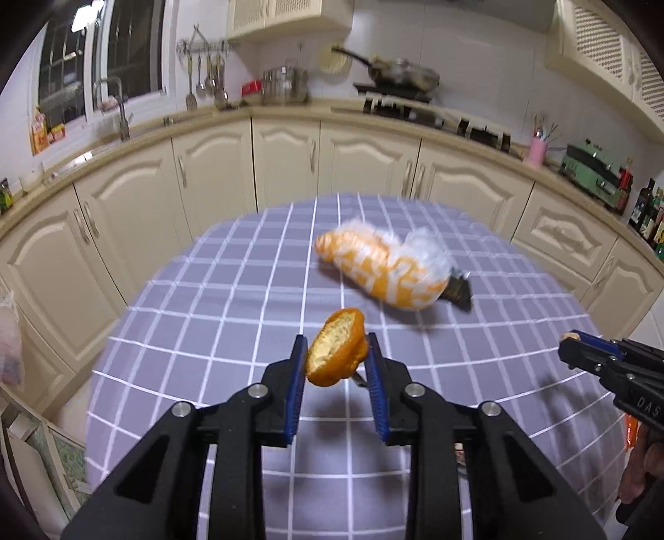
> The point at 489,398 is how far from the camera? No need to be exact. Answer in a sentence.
From where the picture was taken, the point at 489,398 is about 6in away.
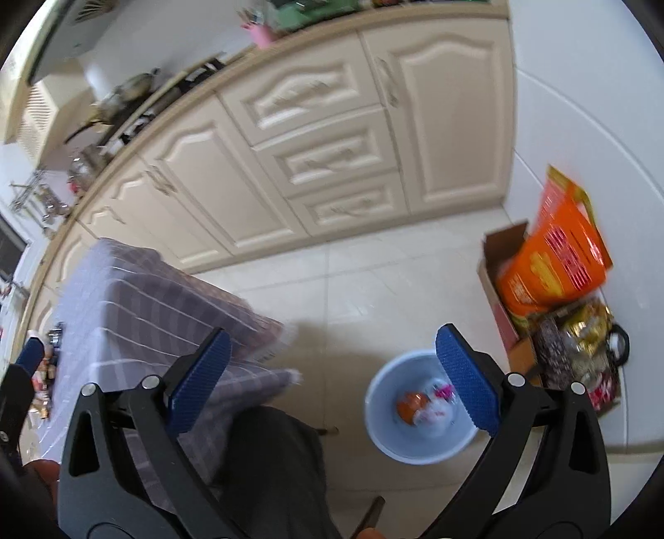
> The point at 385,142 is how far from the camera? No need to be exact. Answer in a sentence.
From where the picture was taken, the point at 385,142 is about 27in away.
